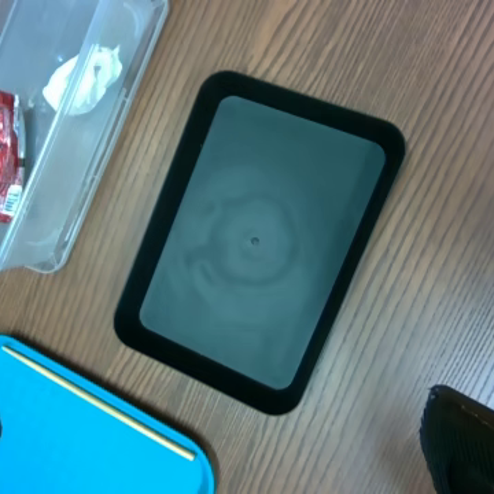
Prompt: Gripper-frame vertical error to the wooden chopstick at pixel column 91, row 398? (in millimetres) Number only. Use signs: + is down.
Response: 270

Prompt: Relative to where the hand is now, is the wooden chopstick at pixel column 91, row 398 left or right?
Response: left

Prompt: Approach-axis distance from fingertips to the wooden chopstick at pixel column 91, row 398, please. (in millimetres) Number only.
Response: 286

